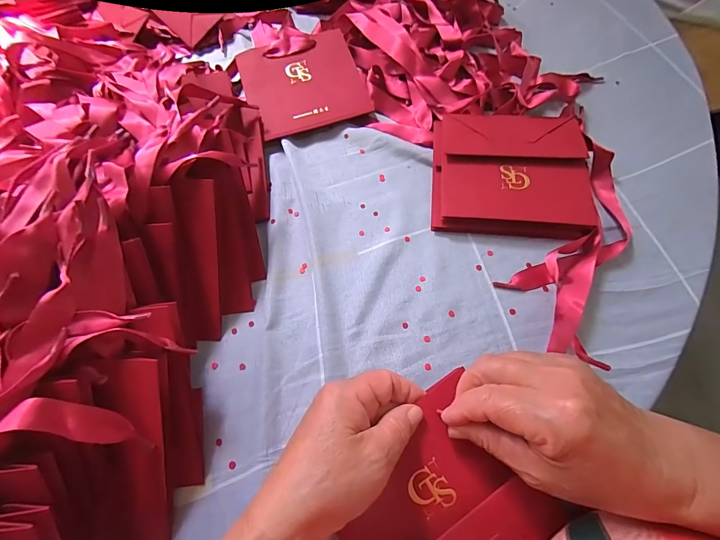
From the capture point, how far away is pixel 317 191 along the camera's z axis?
36.5cm

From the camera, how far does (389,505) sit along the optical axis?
0.226m

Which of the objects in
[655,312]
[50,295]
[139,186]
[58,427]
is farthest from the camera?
[655,312]

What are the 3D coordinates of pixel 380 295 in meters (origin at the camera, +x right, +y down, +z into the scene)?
(0.019, 0.023, 0.313)

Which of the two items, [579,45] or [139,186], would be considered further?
[579,45]

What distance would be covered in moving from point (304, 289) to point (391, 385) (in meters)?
0.131

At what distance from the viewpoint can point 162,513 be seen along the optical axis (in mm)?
239

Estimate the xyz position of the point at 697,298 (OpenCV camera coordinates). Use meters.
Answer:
(0.296, 0.025, 0.299)

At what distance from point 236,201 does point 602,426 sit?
0.986 feet

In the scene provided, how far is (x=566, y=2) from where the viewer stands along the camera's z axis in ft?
1.656

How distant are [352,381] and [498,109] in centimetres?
35.2

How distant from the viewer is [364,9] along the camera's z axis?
450 millimetres

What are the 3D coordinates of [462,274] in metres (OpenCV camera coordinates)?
(0.095, 0.004, 0.319)

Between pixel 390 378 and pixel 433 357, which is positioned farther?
pixel 433 357

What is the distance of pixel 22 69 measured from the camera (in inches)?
14.40

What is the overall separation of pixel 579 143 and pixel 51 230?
45.4 cm

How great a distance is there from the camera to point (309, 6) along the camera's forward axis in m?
0.543

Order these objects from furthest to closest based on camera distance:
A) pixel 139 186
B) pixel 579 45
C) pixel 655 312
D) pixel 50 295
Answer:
pixel 579 45 > pixel 655 312 > pixel 139 186 > pixel 50 295

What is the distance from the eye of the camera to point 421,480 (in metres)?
0.230

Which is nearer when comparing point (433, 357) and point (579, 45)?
point (433, 357)

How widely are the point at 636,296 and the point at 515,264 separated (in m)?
0.107

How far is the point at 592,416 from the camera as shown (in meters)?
0.171

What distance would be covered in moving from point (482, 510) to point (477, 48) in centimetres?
52.1
